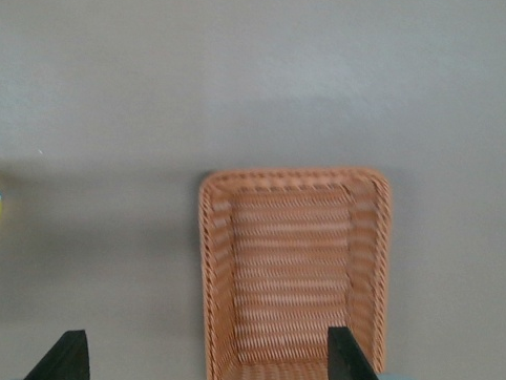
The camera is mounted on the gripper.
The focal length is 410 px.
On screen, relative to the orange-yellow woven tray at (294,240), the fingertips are lower.
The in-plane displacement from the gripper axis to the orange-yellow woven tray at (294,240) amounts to 0.100 m right and 0.067 m down.
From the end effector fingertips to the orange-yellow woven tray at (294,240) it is 0.436 m.
